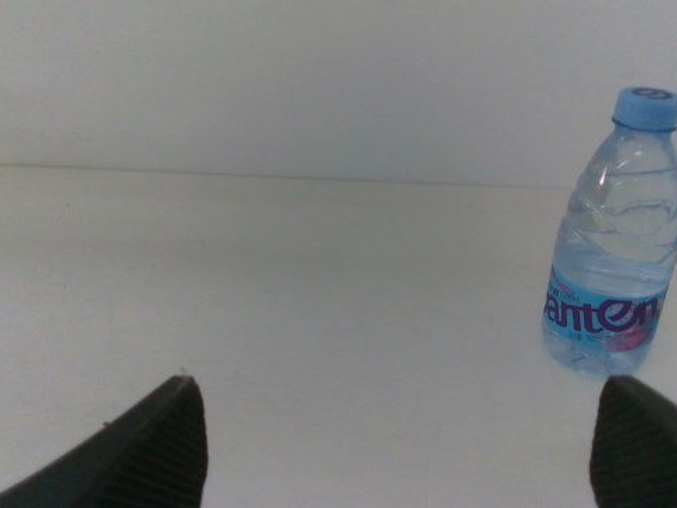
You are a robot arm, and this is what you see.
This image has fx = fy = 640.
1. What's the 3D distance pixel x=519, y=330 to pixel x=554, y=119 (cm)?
26.8 centimeters.
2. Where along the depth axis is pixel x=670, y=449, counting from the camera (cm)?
9.0 centimeters.
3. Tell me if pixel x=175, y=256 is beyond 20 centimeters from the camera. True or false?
True.
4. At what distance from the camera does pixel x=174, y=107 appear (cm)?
62.2 centimeters.
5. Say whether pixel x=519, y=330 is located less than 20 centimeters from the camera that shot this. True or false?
False.
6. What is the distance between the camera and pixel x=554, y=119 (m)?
0.600 meters.
